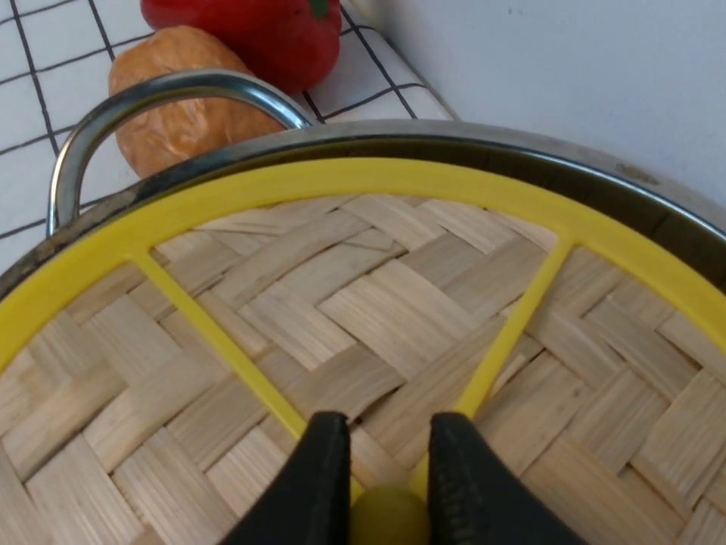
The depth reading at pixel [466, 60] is 29.9 cm.
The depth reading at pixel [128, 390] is 15.3 cm.
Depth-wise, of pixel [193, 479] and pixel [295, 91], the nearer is pixel [193, 479].
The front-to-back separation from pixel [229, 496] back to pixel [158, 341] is 2.3 cm.
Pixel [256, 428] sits 14.6 cm from the camera.
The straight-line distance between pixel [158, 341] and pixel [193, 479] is 3.5 cm.
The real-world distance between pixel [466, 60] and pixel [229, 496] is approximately 22.4 cm.
